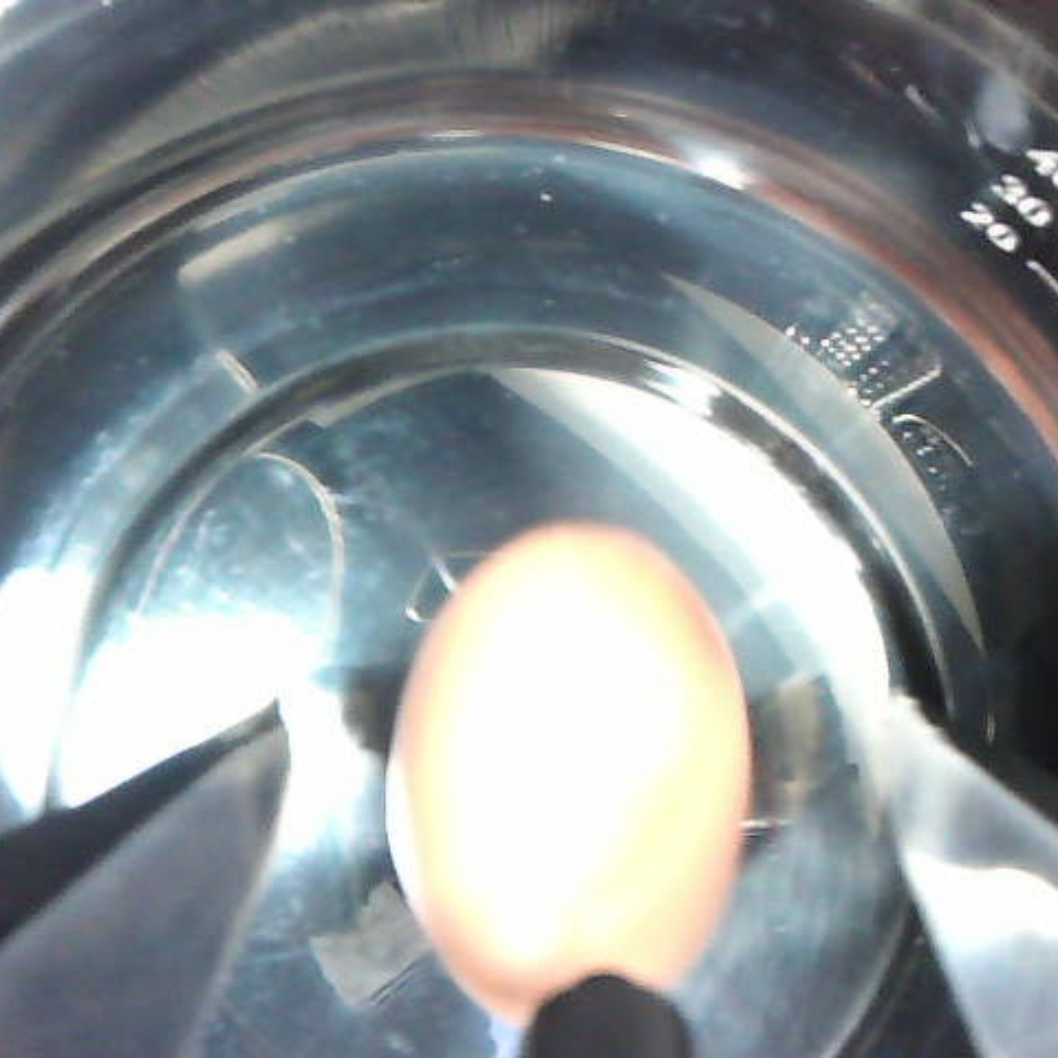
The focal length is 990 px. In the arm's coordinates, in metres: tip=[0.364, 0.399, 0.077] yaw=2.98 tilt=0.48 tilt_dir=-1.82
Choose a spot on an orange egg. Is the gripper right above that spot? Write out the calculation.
Orange egg: pixel (574, 761)
Going straight down, the gripper lands at: (589, 718)
Gap right in the picture ≈ -0.003 m
Gap up in the picture ≈ -0.001 m
Picture right, in the arm's axes = (cos(yaw), sin(yaw)) = (cos(2.98), sin(2.98)) = (-0.987, 0.161)
Picture up, in the arm's axes = (-sin(yaw), cos(yaw)) = (-0.161, -0.987)
Move = gap right × picture right + gap up × picture up = -0.003 × (-0.987, 0.161) + (-0.001) × (-0.161, -0.987) = (0.003, 0.001) m
New position = tip + move = (0.364, 0.399) + (0.003, 0.001) = (0.367, 0.400) m
Length of the move = √(0.003² + 0.001²) = 0.003 m
Lined up (within 0.02 m)? 0.003 < 0.02, so yes
